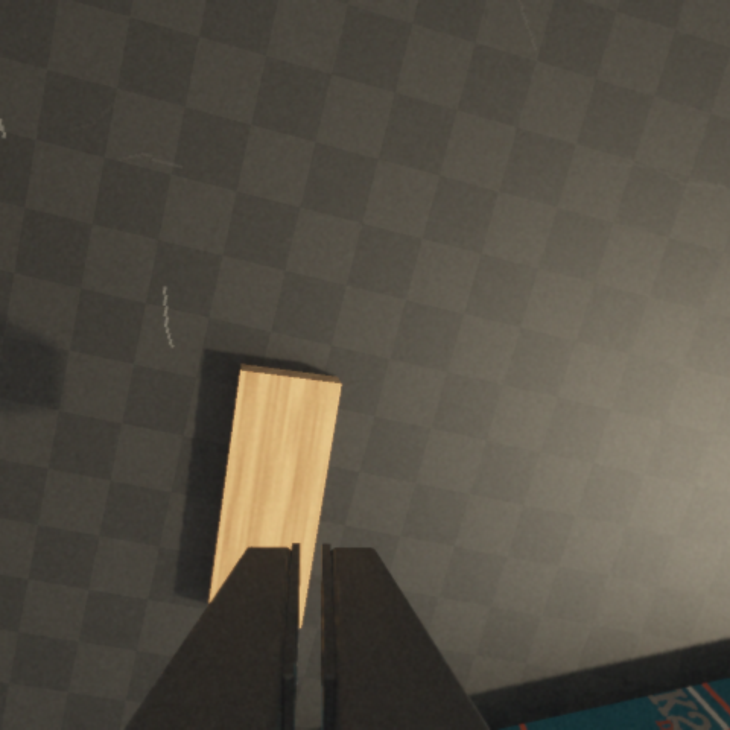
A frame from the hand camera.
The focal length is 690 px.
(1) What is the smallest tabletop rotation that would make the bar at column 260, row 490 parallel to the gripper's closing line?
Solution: 82 degrees
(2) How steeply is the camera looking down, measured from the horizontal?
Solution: 75 degrees
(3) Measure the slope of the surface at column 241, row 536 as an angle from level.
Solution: 0 degrees
